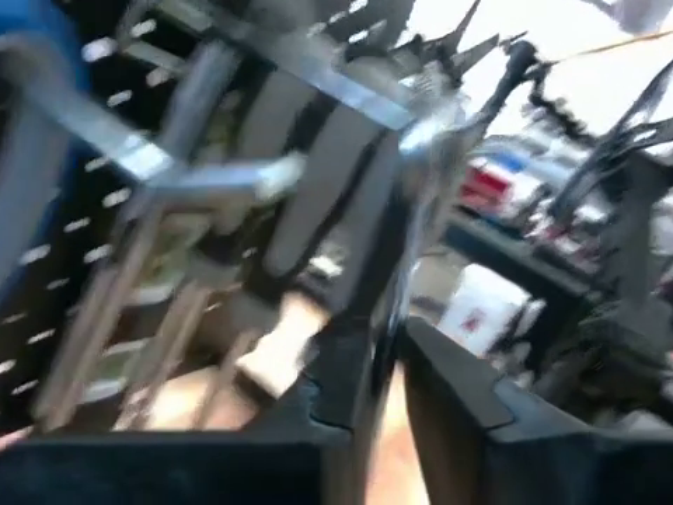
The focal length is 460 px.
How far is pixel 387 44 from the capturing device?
27.2 cm

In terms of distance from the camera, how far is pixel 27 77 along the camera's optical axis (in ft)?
0.241

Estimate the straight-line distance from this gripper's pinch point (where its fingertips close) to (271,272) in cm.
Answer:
6.8

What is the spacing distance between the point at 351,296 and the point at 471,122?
65 millimetres

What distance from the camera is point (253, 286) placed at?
16.8cm

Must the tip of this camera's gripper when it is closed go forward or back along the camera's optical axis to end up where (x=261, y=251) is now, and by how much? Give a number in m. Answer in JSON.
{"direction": "forward", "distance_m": 0.057}

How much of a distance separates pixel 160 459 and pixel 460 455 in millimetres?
45

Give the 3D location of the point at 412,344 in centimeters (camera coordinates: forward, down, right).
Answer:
(8.9, 1.8, 1.5)

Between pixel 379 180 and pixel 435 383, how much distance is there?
0.256ft

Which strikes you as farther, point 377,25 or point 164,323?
point 377,25

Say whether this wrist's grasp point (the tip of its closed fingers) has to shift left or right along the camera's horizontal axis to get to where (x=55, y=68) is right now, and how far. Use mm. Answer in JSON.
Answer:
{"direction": "left", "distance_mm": 59}

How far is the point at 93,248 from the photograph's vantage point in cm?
18.5

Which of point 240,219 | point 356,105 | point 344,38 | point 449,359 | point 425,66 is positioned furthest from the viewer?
point 425,66

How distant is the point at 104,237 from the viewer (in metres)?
0.187

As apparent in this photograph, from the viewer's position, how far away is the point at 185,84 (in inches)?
6.53

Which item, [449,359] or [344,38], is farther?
[344,38]

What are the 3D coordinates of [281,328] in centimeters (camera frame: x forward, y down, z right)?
(45.9, 7.7, -5.5)

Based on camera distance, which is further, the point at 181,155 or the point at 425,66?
the point at 425,66

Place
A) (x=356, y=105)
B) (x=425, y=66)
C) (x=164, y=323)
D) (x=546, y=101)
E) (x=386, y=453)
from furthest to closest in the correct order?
(x=546, y=101), (x=386, y=453), (x=425, y=66), (x=164, y=323), (x=356, y=105)

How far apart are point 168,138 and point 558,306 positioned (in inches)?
33.22

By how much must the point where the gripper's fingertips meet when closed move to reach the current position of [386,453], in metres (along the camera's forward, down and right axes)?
(0.241, 0.136, 0.026)

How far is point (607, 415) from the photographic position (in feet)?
1.445

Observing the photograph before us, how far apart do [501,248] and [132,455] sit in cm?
94.5

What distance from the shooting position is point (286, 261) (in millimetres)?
163

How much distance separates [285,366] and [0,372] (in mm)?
241

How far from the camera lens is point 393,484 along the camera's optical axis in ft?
1.053

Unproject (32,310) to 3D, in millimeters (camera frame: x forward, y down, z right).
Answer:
(177, 23, -118)
